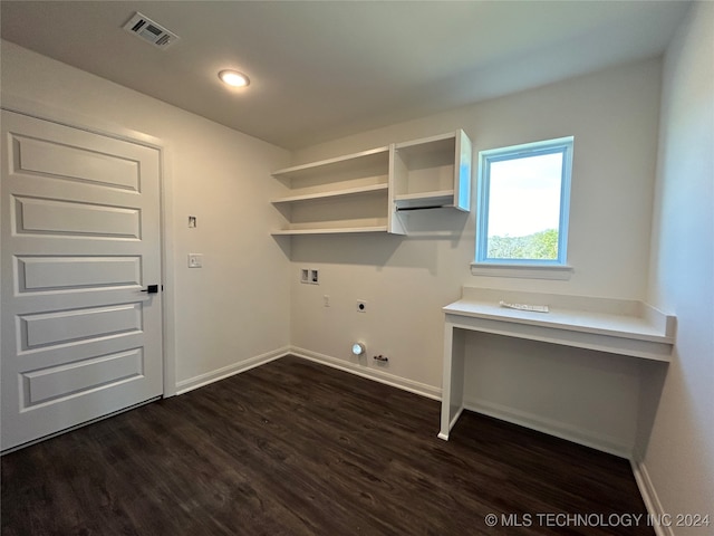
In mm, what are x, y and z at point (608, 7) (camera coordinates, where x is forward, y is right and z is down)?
(1346, 1180, -1222)

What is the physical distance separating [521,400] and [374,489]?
1310mm

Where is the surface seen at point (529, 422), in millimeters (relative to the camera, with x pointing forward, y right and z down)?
(2115, 1271, 1139)

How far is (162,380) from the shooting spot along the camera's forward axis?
2406 millimetres

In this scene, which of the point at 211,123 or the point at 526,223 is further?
the point at 211,123

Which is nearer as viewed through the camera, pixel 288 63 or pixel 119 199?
pixel 288 63

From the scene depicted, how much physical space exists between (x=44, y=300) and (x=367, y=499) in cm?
231

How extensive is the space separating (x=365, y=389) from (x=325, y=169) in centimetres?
221

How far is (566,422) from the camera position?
1.99 m

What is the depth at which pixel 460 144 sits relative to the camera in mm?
2039

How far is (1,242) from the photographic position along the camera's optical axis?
1687mm

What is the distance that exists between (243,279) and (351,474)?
209cm

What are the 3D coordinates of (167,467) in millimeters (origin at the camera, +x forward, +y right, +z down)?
(1667, -1099, 1157)

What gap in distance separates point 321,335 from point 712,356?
283cm

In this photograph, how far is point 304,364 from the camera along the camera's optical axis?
320cm

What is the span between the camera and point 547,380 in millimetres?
2045

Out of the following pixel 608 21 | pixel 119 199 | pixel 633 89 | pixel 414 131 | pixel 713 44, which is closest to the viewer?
pixel 713 44

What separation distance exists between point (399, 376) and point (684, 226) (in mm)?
2148

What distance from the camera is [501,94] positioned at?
2123 millimetres

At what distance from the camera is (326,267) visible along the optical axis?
3.19 metres

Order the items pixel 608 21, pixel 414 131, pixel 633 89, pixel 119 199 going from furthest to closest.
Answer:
1. pixel 414 131
2. pixel 119 199
3. pixel 633 89
4. pixel 608 21

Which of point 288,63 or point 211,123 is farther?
point 211,123

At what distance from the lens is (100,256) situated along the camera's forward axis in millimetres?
2064
